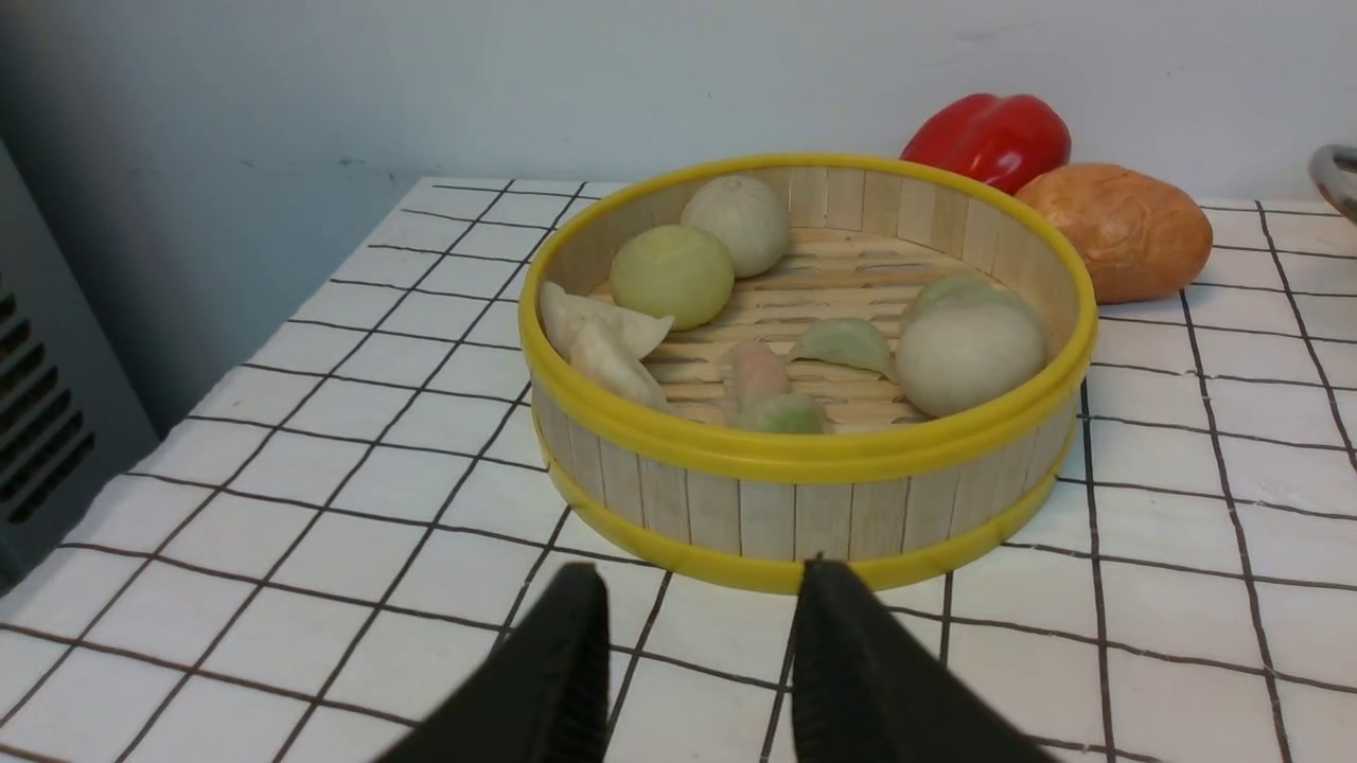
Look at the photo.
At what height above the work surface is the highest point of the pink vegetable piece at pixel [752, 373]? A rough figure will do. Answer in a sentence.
Its top is 4 cm up.
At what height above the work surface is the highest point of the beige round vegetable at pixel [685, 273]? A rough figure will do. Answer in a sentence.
Its top is 6 cm up.
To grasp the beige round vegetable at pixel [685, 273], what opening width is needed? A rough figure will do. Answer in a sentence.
My estimate is 5 cm.
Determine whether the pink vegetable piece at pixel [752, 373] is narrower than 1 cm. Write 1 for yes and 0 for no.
0
